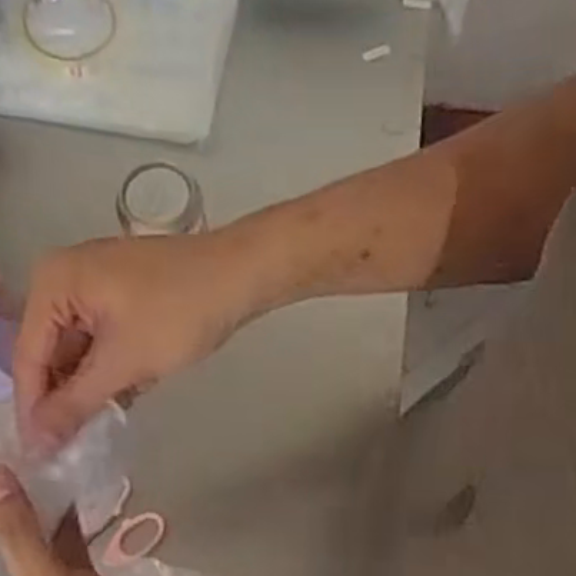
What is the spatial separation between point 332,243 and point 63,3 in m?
0.51

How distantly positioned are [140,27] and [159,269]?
482mm

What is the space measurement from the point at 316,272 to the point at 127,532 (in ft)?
1.13

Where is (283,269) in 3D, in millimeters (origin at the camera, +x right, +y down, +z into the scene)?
(-2, -8, 397)

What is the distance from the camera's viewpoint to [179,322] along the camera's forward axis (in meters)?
0.39

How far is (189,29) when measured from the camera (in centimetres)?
81.4

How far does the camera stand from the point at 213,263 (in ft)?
1.28

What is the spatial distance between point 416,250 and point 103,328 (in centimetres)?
13.9

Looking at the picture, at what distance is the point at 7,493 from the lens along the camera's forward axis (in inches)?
14.55

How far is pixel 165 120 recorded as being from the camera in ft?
2.59

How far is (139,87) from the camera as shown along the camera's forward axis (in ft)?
2.62

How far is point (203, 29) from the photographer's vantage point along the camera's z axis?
0.81 metres

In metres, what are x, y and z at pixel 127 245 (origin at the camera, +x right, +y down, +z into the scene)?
(-0.068, -0.018, 0.392)

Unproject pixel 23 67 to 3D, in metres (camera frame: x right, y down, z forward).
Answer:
(-0.219, -0.182, 0.762)

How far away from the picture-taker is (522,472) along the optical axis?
49.8 cm

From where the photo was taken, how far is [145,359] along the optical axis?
38.5 centimetres

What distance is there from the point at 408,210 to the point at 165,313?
0.371 feet
